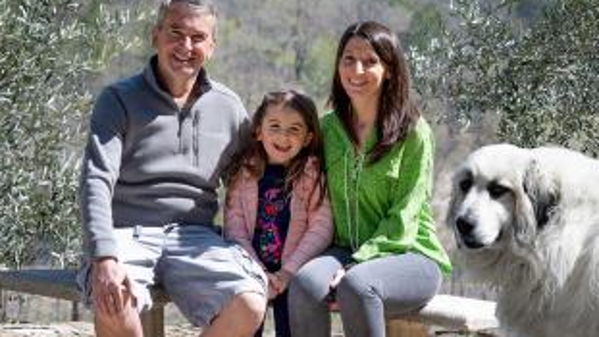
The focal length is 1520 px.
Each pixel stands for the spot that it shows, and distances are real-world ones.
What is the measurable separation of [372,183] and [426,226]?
0.28 metres

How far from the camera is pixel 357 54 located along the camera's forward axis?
221 inches

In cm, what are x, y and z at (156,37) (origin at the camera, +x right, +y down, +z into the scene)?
(-54, -50, 579)

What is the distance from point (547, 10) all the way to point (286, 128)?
3223mm

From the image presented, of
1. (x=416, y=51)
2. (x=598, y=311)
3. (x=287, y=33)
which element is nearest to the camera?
(x=598, y=311)

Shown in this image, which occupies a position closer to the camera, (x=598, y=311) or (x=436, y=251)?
(x=598, y=311)

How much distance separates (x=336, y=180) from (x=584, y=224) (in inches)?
42.2

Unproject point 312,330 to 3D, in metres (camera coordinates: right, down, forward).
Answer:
(0.05, 0.59, 5.51)

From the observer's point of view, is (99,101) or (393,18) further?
(393,18)

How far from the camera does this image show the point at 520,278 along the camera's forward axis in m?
5.05

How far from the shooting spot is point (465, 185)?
5.07 m

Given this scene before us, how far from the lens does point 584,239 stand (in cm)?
495

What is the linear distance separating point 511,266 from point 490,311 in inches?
30.4

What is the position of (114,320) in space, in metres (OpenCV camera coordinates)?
(-0.67, 0.55, 5.51)

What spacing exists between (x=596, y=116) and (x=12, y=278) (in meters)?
3.88

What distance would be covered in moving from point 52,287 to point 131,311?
50 cm

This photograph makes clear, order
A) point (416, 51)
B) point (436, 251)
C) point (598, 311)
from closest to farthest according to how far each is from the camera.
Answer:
point (598, 311), point (436, 251), point (416, 51)

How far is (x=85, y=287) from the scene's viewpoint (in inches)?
222

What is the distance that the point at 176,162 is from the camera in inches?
229

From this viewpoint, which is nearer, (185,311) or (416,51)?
(185,311)

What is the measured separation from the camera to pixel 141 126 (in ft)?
19.0

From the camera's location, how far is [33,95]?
920 centimetres

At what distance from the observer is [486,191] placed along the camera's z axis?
501cm
